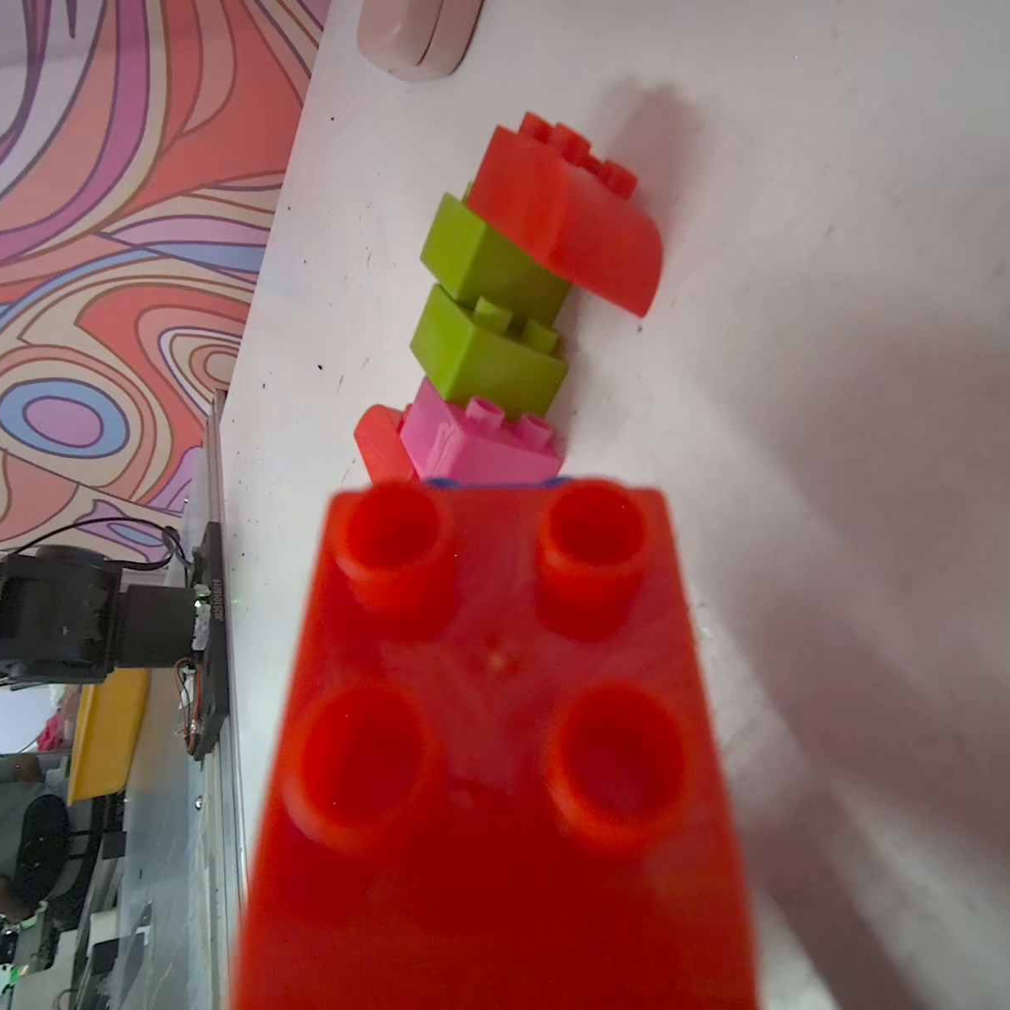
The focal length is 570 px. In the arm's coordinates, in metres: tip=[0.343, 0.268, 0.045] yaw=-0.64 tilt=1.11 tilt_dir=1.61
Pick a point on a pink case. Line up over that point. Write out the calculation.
Pink case: at (417, 34)
Going straight down, the gripper lands at: (647, 804)
Error right in the image ≈ -0.072 m
Error up in the image ≈ 0.261 m
Image right, in the arm's axes = (cos(yaw), sin(yaw)) = (cos(-0.64), sin(-0.64)) = (0.802, -0.597)
Image up, in the arm's axes = (-sin(yaw), cos(yaw)) = (0.597, 0.802)
Move = error right * image right + error up * image up = -0.072 * (0.802, -0.597) + 0.261 * (0.597, 0.802) = (0.098, 0.252) m
Target = tip + move = (0.343, 0.268) + (0.098, 0.252) = (0.441, 0.520) m
Distance to move = sqrt(0.098^2 + 0.252^2) = 0.270 m
Lined up to begin with (within 0.02 m)? 0.270 >= 0.02, so no
